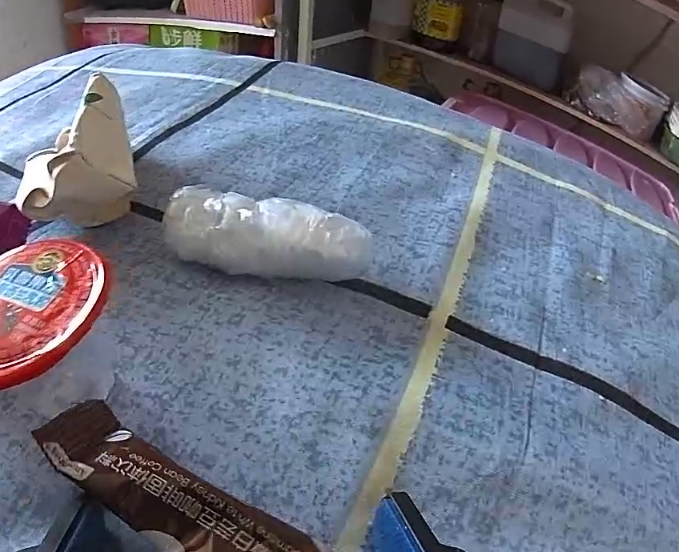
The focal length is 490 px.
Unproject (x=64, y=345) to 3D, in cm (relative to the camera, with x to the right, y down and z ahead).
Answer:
(-5.7, 1.3, 9.1)

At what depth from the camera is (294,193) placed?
22.2cm

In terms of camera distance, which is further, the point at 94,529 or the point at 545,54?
the point at 545,54

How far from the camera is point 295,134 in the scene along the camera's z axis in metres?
0.270

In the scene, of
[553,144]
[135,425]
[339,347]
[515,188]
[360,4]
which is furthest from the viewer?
[360,4]

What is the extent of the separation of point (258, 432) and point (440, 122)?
0.250 m

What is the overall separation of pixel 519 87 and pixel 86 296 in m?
1.091

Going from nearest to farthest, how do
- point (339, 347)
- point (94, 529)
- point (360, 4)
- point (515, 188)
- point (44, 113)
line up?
point (94, 529) < point (339, 347) < point (515, 188) < point (44, 113) < point (360, 4)

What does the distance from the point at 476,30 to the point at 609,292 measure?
3.285ft

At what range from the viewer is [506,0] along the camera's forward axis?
3.005 feet

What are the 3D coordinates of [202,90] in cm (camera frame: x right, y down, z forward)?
(-8.6, -13.0, 31.2)

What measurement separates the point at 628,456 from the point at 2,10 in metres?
1.412

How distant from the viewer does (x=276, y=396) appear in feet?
0.444

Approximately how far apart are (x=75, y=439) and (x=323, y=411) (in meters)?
0.067

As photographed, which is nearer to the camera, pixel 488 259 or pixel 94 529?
pixel 94 529

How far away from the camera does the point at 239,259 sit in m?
0.166

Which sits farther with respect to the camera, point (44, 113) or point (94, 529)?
point (44, 113)

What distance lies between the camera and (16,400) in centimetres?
12.0

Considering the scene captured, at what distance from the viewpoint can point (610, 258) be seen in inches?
8.95

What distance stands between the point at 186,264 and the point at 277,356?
5.5 cm

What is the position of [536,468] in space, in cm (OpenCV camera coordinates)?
(6.0, 5.2, 12.9)

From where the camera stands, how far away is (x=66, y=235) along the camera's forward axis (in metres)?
0.183

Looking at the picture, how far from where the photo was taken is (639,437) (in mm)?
146
